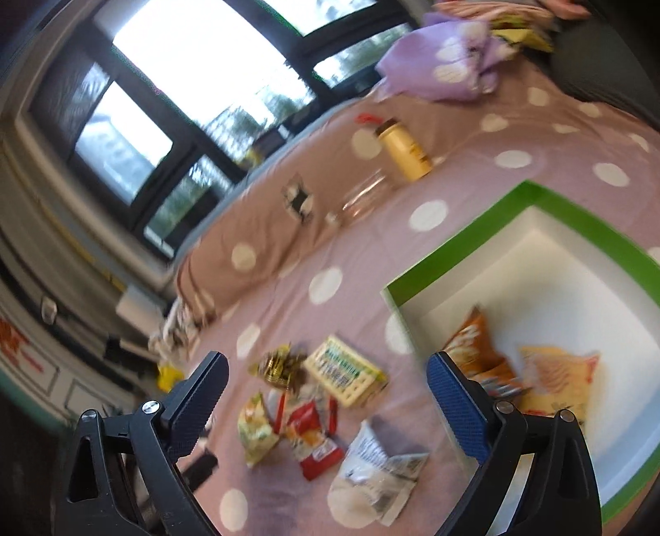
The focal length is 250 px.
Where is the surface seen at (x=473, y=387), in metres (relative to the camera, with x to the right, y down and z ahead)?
(0.051, 0.037, 0.074)

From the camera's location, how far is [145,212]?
1046 mm

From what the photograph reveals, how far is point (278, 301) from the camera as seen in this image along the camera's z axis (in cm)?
48.2

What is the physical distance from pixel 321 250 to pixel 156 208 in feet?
3.540

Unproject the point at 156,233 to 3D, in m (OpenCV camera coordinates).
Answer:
(-0.959, -0.272, 1.171)

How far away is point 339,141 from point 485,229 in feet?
1.302

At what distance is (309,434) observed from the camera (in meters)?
0.236

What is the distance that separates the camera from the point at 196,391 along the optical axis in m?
0.076

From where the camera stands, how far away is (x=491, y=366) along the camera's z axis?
15.4cm

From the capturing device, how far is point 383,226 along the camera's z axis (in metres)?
0.423

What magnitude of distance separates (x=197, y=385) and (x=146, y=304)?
1210 millimetres

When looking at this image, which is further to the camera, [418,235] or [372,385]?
[418,235]

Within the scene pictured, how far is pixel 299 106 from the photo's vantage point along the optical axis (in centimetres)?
100.6

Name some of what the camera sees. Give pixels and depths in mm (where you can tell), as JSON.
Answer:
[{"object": "white wrapper", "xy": [378, 474], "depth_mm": 149}, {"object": "green box", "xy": [590, 223]}, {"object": "yellow packet", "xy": [553, 375]}, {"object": "orange bag", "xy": [474, 346], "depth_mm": 159}]

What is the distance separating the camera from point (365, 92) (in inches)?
38.52

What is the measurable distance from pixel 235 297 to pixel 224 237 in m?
0.162

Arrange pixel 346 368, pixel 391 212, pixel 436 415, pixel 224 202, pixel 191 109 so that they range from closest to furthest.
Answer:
pixel 436 415, pixel 346 368, pixel 391 212, pixel 224 202, pixel 191 109

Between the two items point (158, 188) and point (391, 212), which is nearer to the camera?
point (391, 212)
